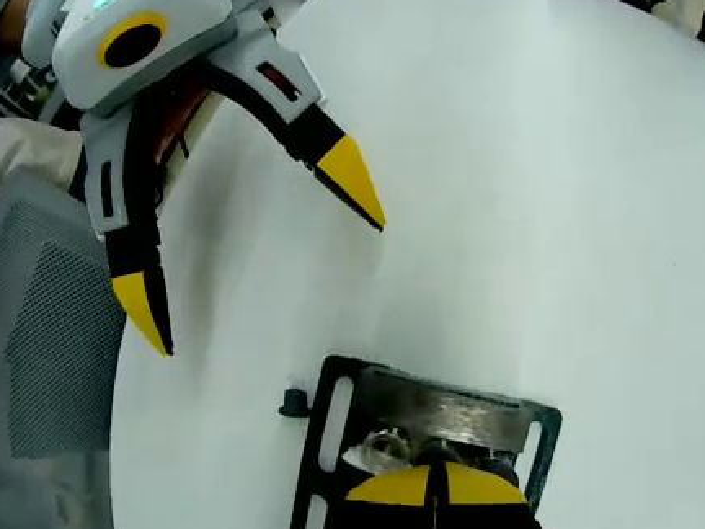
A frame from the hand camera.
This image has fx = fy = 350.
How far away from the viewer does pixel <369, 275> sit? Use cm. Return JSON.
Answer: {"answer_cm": 20.3}
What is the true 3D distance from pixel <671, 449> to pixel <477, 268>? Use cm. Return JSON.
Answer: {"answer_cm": 18.2}
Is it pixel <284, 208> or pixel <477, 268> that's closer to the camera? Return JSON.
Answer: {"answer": "pixel <477, 268>"}
